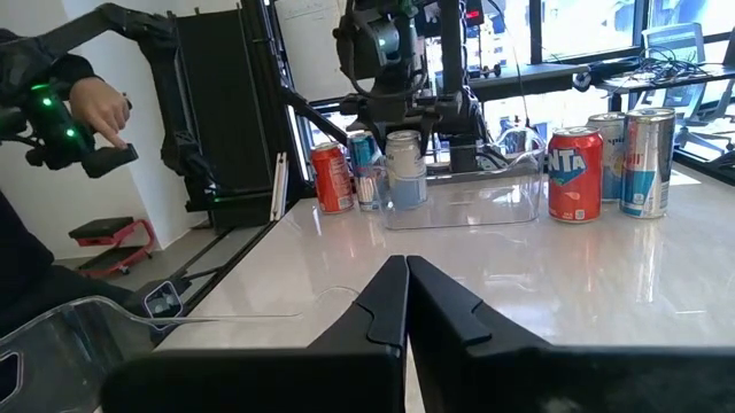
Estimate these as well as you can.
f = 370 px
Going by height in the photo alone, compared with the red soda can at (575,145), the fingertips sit lower.
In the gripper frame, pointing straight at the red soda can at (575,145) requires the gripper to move down.
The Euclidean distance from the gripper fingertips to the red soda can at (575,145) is 44.3 cm.
